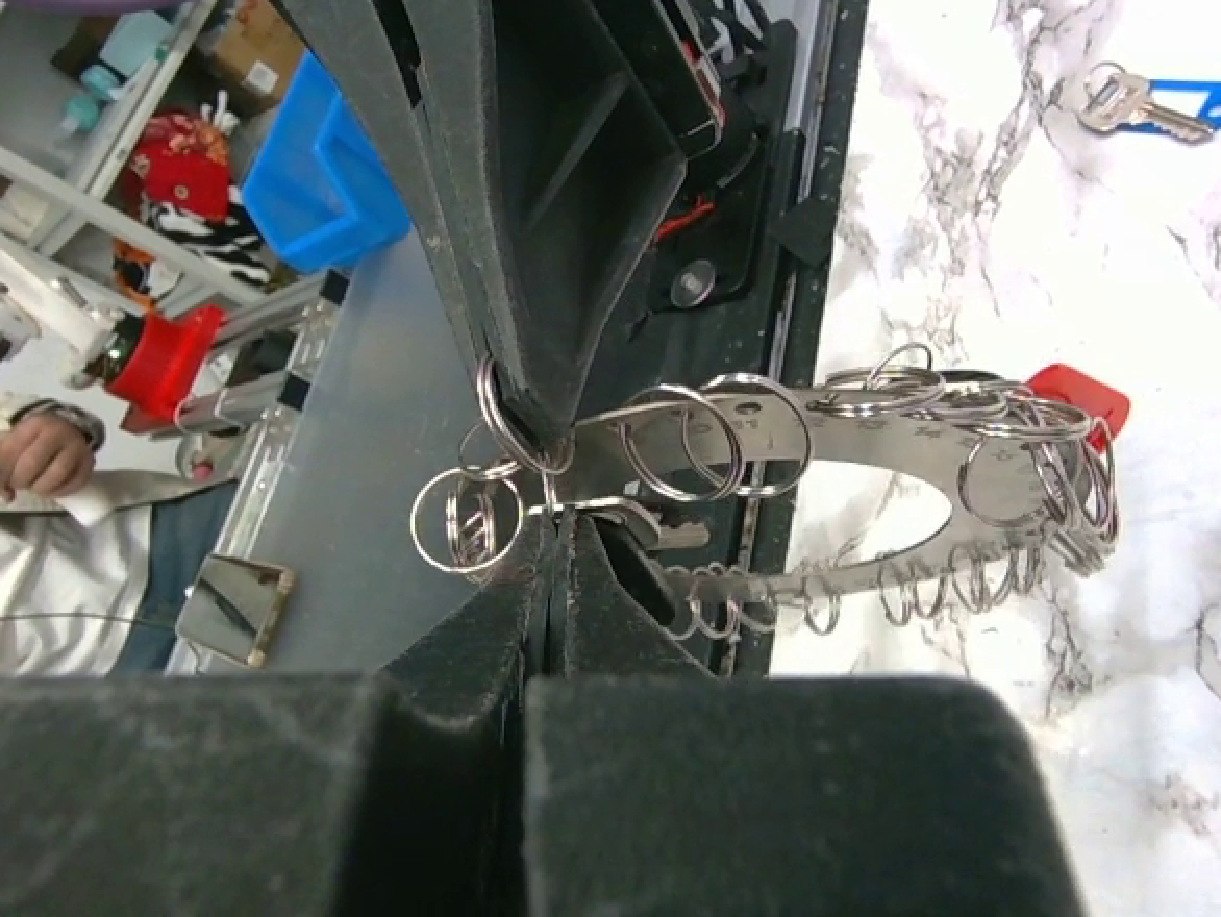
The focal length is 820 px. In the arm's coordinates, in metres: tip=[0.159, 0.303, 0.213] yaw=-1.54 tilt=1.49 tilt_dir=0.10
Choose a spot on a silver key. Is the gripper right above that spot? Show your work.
Silver key: at (1122, 103)
Going straight down, the gripper lands at: (965, 728)
Offset right in the image ≈ 0.125 m
Offset up in the image ≈ 0.224 m
Image right, in the arm's axes = (cos(yaw), sin(yaw)) = (cos(-1.54), sin(-1.54)) = (0.031, -1.000)
Image up, in the arm's axes = (-sin(yaw), cos(yaw)) = (1.000, 0.031)
Move = offset right × image right + offset up × image up = 0.125 × (0.031, -1.000) + 0.224 × (1.000, 0.031) = (0.228, -0.118) m
New position = tip + move = (0.159, 0.303) + (0.228, -0.118) = (0.387, 0.185) m
Distance to move = √(0.228² + (-0.118)²) = 0.257 m
Lined up (within 0.02 m)? 0.257 ≥ 0.02, so no
